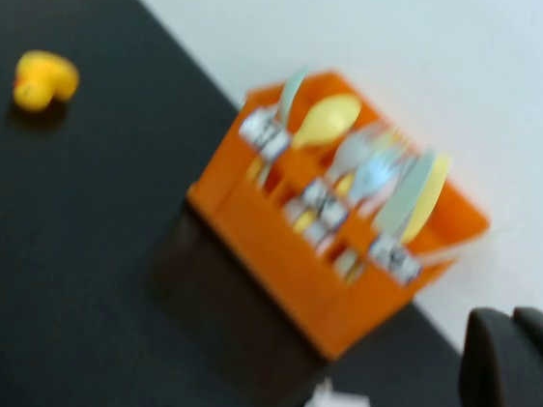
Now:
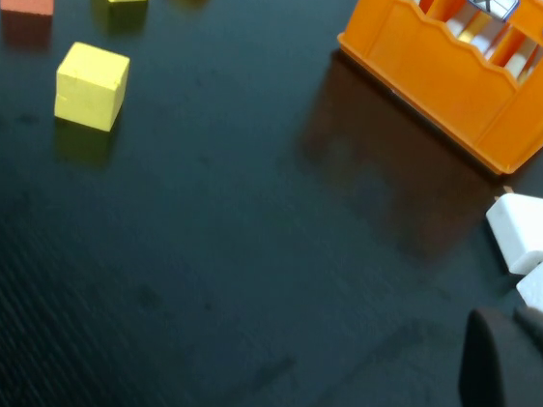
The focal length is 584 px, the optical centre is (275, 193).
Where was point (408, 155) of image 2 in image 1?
[232, 342]
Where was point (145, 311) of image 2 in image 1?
out of view
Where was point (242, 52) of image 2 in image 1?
[72, 217]
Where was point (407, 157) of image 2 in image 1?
[230, 345]
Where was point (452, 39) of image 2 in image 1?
[289, 226]
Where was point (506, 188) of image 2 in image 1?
[327, 380]
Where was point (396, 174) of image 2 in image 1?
[213, 370]
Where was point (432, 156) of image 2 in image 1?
[258, 341]
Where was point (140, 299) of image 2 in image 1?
out of view
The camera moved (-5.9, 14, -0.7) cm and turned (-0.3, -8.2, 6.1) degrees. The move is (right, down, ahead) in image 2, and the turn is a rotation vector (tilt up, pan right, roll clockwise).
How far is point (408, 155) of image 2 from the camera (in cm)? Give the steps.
Match in image 1: (232, 342)
Lens distortion: small
Without the rotation = (232, 342) rotated by (0.3, 8.2, -6.1) degrees = (332, 338)
Shift in y = 338 − 155 = 183 px
Pixels from centre = 338 − 193 = 145 px
Depth = (focal length × move down − pixels from centre × move ahead) ÷ shift = (584 × 14 − 145 × (-0.7)) ÷ 183 = (8176 − (-101.5)) ÷ 183 = 8277.5 ÷ 183 = 45.2 cm
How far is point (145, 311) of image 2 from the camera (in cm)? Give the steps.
Match in image 1: out of view, so can't triangulate
Depth by eye ≈ 29.2 cm
